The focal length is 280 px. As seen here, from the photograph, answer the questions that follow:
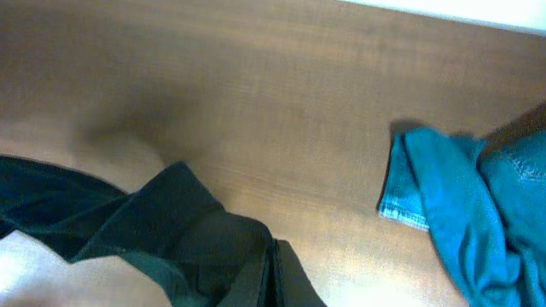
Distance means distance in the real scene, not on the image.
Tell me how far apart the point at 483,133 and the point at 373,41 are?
260 mm

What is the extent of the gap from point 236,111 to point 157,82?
0.16 meters

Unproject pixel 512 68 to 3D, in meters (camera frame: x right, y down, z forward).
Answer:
(0.458, -0.160, 0.519)

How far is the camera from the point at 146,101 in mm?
513

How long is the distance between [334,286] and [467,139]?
33.8 cm

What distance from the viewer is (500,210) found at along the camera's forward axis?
430 millimetres

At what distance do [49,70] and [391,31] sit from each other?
0.67 m

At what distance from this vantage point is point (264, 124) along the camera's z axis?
499mm

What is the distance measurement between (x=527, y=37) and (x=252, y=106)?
1.812 feet

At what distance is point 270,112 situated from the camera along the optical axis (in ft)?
1.65

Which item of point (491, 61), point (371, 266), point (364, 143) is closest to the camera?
point (371, 266)

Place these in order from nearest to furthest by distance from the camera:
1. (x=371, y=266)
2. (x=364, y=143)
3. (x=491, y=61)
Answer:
(x=371, y=266) → (x=364, y=143) → (x=491, y=61)

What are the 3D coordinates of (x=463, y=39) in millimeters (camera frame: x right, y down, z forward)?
(377, -221, 535)

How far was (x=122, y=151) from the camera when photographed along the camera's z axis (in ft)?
1.61

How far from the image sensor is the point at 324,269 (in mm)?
440

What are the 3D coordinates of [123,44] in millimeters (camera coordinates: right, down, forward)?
(-291, -214, 542)

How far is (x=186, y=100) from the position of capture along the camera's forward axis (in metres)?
0.51

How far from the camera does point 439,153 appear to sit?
1.467 feet

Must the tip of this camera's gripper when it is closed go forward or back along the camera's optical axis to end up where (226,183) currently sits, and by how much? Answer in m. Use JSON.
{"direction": "forward", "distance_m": 0.379}

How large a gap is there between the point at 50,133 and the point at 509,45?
2.891 feet

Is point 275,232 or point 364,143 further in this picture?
point 364,143

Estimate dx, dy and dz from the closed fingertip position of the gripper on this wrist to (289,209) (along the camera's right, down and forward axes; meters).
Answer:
(0.032, 0.059, 0.368)

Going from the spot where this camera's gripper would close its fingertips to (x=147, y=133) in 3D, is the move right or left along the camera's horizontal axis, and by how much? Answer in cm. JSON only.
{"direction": "left", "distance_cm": 22.2}

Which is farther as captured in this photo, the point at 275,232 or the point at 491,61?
the point at 491,61

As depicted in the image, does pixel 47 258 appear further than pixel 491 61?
No

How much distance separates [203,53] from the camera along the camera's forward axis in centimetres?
53.5

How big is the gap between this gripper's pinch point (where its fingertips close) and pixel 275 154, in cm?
39.2
